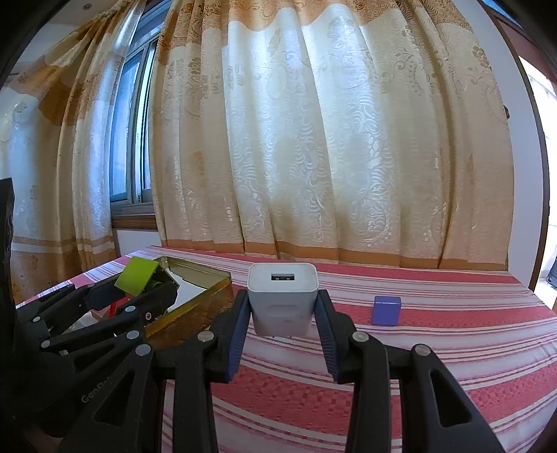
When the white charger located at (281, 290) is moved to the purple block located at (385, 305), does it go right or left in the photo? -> right
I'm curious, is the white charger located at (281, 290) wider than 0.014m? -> yes
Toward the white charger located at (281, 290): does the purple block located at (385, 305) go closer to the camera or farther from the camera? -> closer
